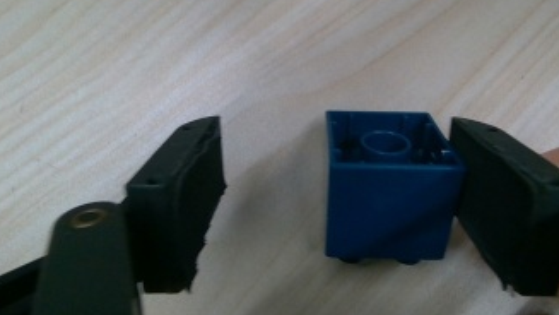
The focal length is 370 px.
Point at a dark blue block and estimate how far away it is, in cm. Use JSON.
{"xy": [397, 166], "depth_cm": 7.9}
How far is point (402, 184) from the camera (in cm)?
8.0
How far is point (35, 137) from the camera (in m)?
0.122
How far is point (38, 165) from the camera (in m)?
0.120
